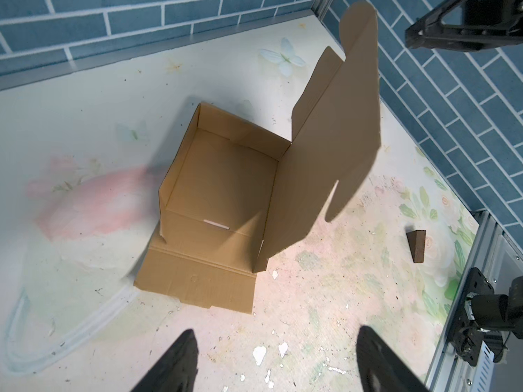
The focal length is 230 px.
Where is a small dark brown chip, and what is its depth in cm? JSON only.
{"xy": [416, 245], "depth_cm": 48.4}
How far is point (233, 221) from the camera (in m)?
0.35
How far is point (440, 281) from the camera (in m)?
0.50
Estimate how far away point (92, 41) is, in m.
0.35
